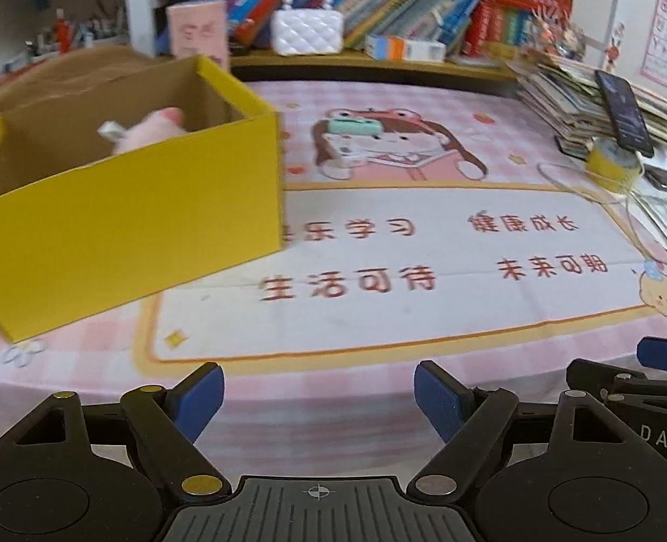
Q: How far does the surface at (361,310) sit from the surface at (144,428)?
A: 21.7 centimetres
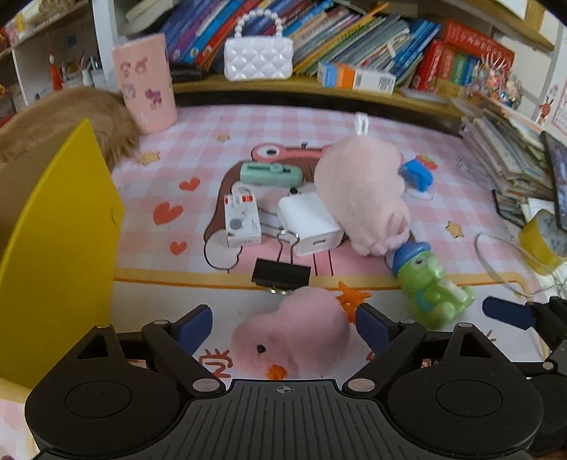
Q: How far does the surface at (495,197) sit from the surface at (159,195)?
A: 47.6 centimetres
